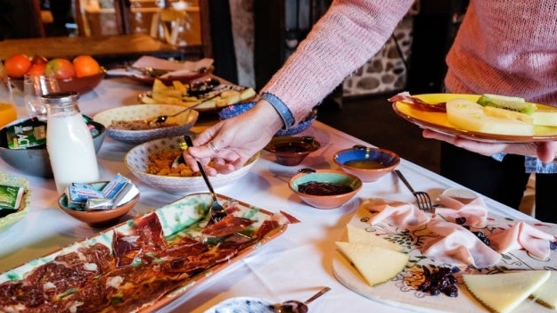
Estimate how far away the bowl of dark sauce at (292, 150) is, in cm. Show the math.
Endpoints: (264, 149), (320, 147)
Physical size ≈ 14.9 cm
Size in the image = √((320 - 264)² + (149 - 147)²) = 56 px
Focal length ≈ 480 px
Depth = focal length × physical size / size in the image = 480 × 14.9 / 56 = 127.7 cm
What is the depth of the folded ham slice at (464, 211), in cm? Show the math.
Endpoints: (439, 211), (488, 214)
Physical size ≈ 9.6 cm
Size in the image = √((488 - 439)² + (214 - 211)²) = 49 px
Depth = focal length × physical size / size in the image = 480 × 9.6 / 49 = 94.0 cm
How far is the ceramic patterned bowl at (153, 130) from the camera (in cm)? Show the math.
Endpoints: (97, 122), (197, 111)
Physical size ≈ 30.7 cm
Size in the image = √((197 - 97)² + (122 - 111)²) = 101 px
Depth = focal length × physical size / size in the image = 480 × 30.7 / 101 = 145.9 cm
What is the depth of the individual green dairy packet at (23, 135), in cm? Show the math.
Endpoints: (6, 133), (46, 133)
Physical size ≈ 10.1 cm
Size in the image = 46 - 6 = 40 px
Depth = focal length × physical size / size in the image = 480 × 10.1 / 40 = 121.2 cm
